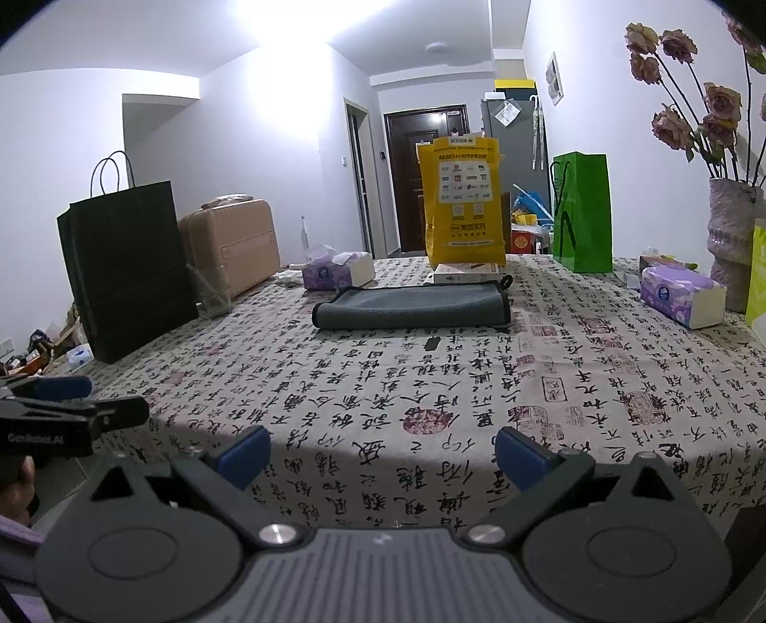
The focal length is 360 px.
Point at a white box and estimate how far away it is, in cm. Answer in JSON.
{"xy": [448, 273], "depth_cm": 68.6}
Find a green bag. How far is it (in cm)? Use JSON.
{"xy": [580, 178], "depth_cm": 60.6}
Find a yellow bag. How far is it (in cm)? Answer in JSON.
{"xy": [458, 167], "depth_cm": 67.8}
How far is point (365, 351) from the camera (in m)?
0.458
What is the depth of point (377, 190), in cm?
430.8
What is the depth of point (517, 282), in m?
0.663
